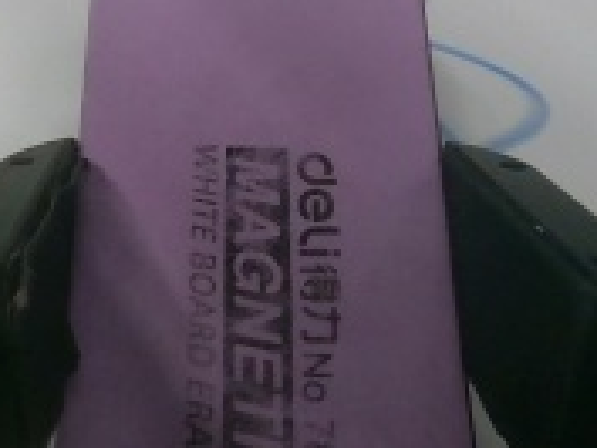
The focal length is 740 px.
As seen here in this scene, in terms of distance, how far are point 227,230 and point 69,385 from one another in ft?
0.083

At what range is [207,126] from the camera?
0.090m

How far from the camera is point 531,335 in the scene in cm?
7.8

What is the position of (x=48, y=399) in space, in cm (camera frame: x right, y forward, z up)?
(-2.6, 7.6, -1.9)

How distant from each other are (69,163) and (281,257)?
28mm

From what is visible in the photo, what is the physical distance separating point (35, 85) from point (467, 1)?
85mm

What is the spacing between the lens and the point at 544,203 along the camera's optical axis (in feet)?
0.270

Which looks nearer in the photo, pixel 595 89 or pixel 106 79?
pixel 106 79

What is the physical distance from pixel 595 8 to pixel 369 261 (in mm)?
89

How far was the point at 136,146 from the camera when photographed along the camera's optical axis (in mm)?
88

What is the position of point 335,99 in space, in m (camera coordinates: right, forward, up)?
(0.004, 0.092, 0.016)

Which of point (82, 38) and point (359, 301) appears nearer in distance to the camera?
point (359, 301)

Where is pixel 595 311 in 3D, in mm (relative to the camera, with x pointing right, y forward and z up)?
(26, 70, -8)

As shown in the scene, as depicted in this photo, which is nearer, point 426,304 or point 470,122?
point 426,304

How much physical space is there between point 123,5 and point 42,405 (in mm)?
51

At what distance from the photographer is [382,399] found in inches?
3.31

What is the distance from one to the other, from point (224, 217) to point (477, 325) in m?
0.031

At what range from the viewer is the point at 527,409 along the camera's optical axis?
0.079 m

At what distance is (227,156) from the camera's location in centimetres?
8.9

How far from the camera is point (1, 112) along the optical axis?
129 mm

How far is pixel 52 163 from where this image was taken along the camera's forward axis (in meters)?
0.084
